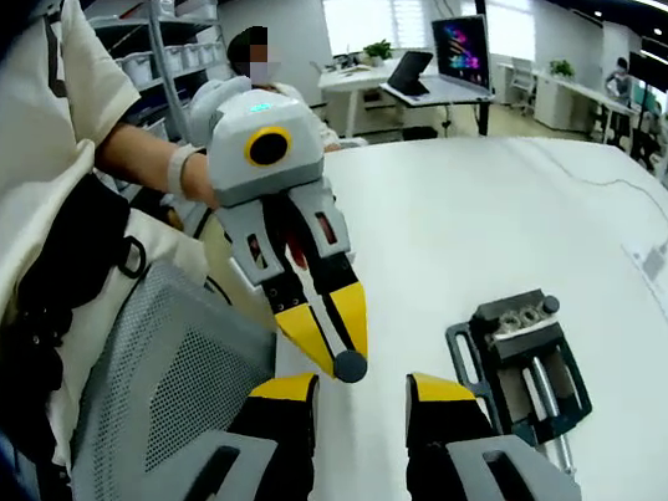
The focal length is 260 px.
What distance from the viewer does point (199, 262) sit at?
0.27 m

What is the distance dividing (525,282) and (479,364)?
13.5cm

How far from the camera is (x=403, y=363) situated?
0.24 metres

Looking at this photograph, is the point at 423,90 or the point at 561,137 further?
the point at 561,137

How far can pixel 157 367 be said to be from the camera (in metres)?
0.18

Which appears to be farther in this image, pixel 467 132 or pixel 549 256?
pixel 467 132

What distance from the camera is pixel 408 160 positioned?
1.739ft

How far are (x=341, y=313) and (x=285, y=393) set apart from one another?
0.07m

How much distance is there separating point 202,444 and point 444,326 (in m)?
0.26

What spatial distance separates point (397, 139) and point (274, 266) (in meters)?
2.75

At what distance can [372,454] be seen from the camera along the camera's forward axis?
0.589 ft

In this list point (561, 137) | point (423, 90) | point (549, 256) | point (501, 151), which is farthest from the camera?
point (561, 137)

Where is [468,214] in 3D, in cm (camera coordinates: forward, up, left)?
(37.5, 5.7, -21.1)

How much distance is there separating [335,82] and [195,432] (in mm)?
2168

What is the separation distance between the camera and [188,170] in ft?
0.75

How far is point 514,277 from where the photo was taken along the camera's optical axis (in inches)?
10.87

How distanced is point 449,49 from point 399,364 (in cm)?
91.9

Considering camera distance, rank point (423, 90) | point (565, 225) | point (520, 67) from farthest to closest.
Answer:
point (520, 67) > point (423, 90) > point (565, 225)

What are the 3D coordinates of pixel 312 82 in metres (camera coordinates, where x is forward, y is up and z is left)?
(3.594, 2.676, 0.387)

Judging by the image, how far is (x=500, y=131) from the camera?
2.35 m

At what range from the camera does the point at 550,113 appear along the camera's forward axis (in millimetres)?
2233

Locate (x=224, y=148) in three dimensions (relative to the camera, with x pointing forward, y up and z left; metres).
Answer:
(0.128, 0.055, 0.061)

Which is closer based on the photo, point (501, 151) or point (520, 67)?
point (501, 151)
